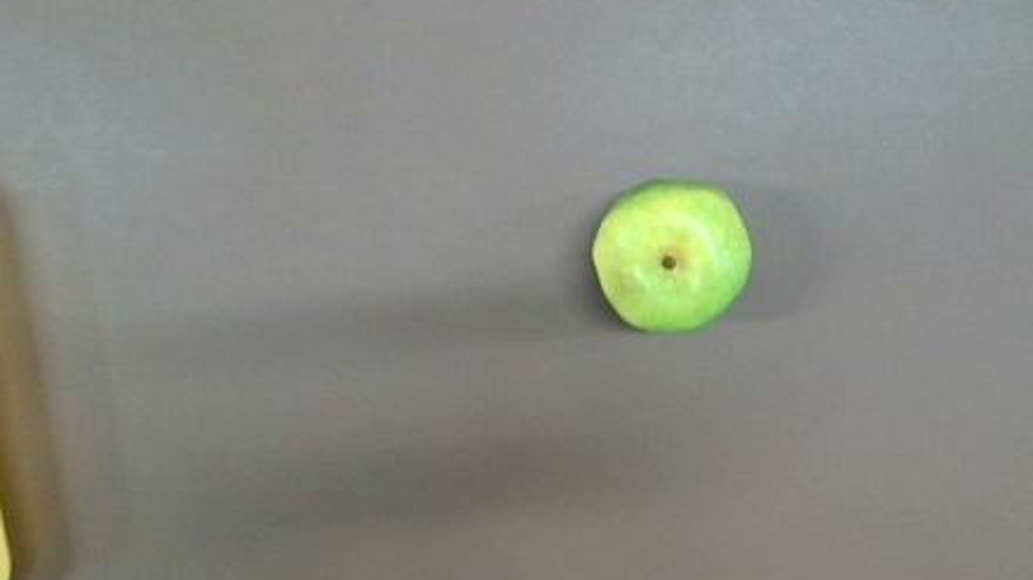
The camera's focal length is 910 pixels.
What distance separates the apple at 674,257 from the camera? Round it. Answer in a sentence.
The apple at 674,257 lies at roughly 43 centimeters from the camera.
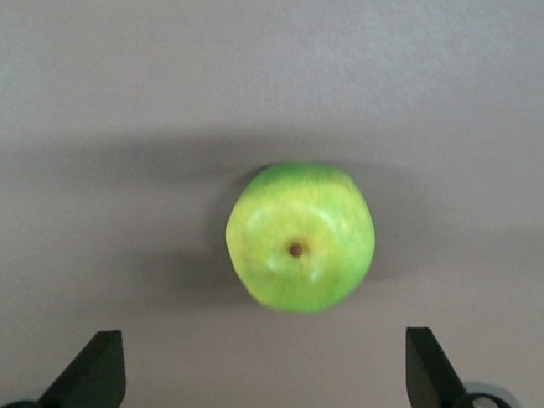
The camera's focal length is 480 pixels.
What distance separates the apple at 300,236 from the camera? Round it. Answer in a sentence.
The apple at 300,236 lies at roughly 23 centimeters from the camera.
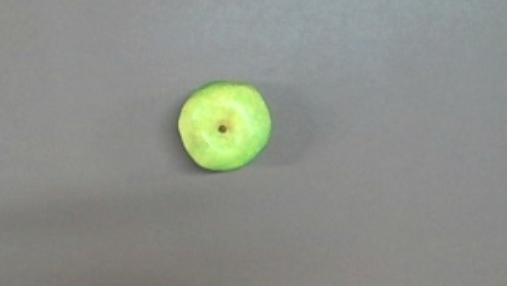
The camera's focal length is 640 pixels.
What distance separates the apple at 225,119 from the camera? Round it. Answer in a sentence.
The apple at 225,119 lies at roughly 52 centimeters from the camera.
